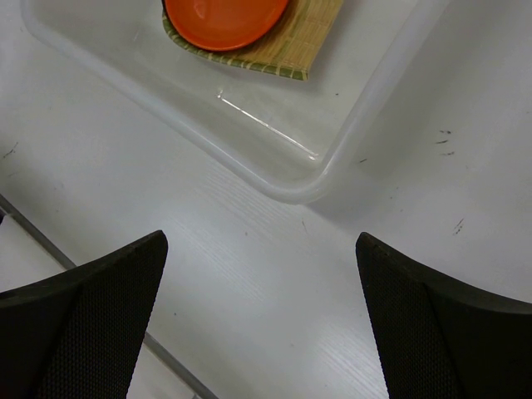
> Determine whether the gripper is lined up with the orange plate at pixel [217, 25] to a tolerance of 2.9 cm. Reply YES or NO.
NO.
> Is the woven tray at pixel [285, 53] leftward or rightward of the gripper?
Right, I think.
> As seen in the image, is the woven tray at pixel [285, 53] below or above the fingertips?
The woven tray at pixel [285, 53] appears above the fingertips in the image.
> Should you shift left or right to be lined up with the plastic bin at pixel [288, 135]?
Right!
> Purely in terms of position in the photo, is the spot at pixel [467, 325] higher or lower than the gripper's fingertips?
In the photo, the spot at pixel [467, 325] appears lower than the gripper's fingertips.
